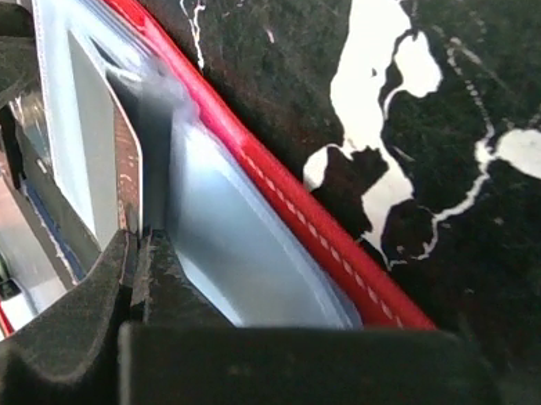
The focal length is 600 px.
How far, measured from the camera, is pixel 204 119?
12.6cm

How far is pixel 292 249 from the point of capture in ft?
0.375

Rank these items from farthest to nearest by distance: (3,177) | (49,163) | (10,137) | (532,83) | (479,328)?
1. (3,177)
2. (10,137)
3. (49,163)
4. (479,328)
5. (532,83)

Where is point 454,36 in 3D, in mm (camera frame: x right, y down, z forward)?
(22, -20, 77)

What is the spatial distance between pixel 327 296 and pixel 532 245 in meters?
0.039

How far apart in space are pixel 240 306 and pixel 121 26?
0.071 meters

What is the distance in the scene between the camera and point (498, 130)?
7.8 cm

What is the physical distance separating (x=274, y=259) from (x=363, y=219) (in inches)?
0.87

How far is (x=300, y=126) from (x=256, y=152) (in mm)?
12

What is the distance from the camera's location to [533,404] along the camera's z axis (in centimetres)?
9.3

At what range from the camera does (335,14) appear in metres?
0.091

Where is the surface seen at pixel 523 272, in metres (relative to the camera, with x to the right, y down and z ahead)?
(0.032, 0.009, 0.084)

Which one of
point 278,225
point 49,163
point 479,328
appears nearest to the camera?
point 479,328

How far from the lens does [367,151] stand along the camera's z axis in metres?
0.098

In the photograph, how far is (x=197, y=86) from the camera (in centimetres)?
12.4

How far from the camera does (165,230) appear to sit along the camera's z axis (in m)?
0.150

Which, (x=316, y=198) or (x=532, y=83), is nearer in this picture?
(x=532, y=83)

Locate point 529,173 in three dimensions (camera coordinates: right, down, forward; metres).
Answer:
(0.030, -0.004, 0.077)

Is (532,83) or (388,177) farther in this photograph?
(388,177)

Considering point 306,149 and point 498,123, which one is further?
point 306,149

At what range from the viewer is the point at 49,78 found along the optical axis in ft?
0.568

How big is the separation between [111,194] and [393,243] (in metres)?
0.101

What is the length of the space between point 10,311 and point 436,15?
0.667 metres
